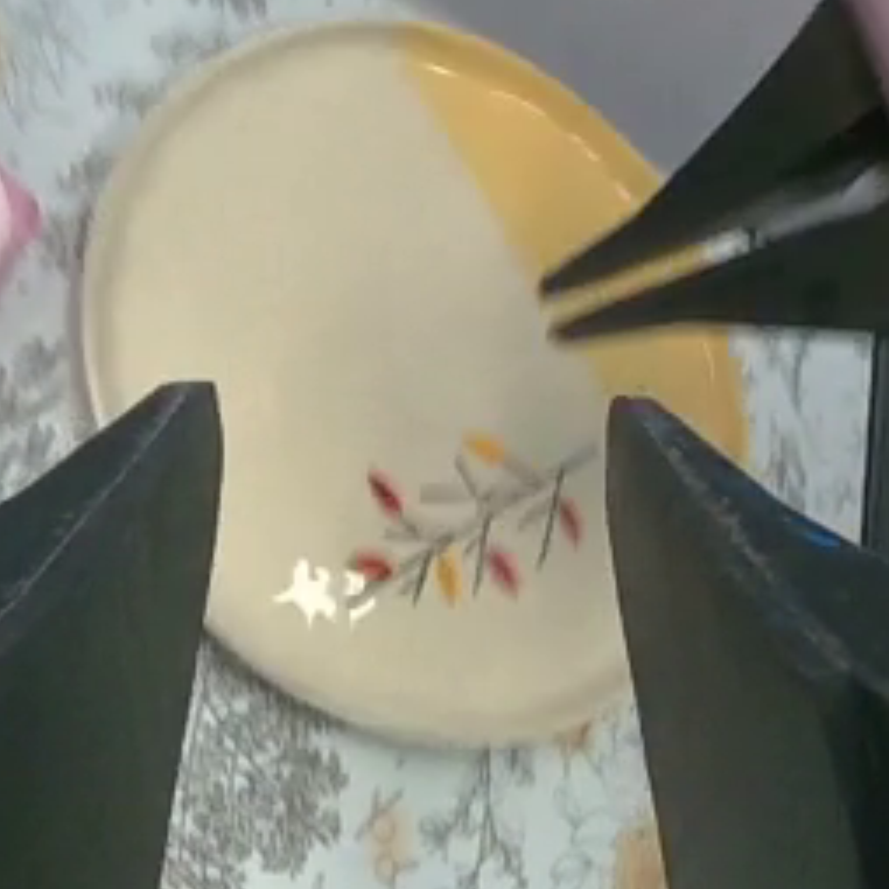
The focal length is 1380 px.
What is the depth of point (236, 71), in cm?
39.1
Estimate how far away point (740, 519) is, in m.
0.104
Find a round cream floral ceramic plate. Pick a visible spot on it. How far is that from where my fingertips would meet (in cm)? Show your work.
Where the fingertips would meet: at (408, 424), depth ~ 14.9 cm
Round cream floral ceramic plate: at (327, 229), depth ~ 39.8 cm
Forward = object depth - fingertip depth = 39.8 - 14.9 = 24.9 cm
Right of the fingertips ~ -2.6 cm
Down from the fingertips ~ -2.6 cm
Straight-line distance = sqrt(forward**2 + right**2 + down**2) = sqrt(24.9**2 + (-2.6)**2 + (-2.6)**2) = 25.2 cm
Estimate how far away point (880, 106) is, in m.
0.231
